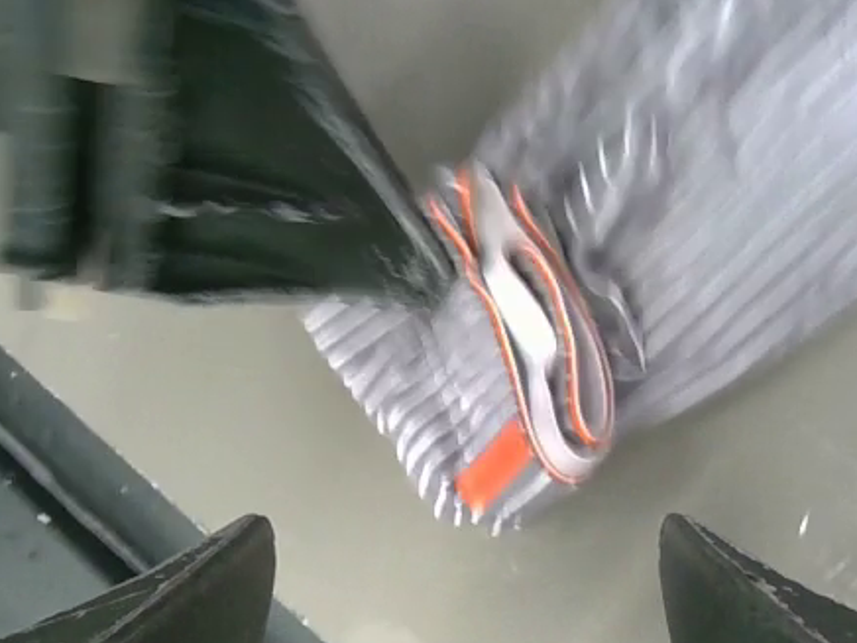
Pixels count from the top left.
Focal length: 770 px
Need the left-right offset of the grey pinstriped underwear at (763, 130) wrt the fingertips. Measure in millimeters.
right: 72 millimeters
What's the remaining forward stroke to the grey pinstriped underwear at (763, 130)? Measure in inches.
3.8 inches
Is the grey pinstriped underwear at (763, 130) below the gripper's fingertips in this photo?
no
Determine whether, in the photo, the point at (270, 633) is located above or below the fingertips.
below
